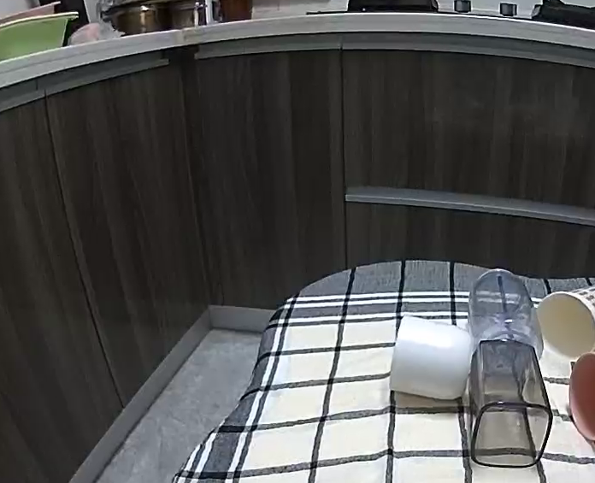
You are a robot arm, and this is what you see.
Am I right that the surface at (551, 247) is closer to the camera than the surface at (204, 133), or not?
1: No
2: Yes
2
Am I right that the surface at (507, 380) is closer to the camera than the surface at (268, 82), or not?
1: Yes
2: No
1
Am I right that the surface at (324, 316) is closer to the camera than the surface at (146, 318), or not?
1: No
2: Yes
2
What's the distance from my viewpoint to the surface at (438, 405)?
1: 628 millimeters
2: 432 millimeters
2
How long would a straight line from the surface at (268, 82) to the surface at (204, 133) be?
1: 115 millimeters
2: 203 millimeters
2
